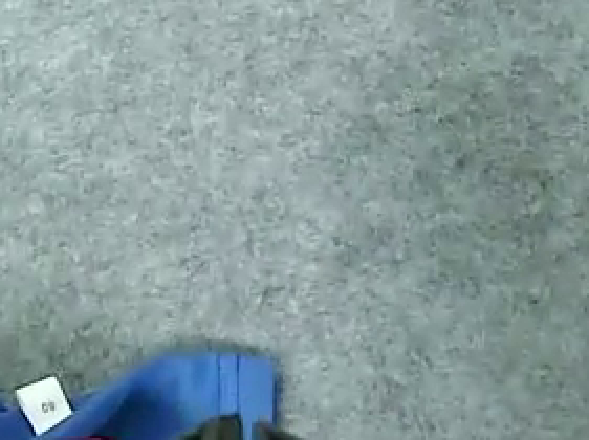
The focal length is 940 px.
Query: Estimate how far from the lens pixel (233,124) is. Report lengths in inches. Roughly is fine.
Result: 13 in or so.
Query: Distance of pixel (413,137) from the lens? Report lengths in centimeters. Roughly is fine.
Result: It's 33 cm away.
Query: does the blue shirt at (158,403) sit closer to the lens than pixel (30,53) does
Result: Yes
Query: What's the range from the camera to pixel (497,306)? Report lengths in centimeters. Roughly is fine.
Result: Estimated at 31 cm.
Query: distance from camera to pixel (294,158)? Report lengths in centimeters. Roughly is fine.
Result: That's 34 cm.
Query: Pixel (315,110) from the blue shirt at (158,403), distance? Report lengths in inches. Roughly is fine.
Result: 5 in
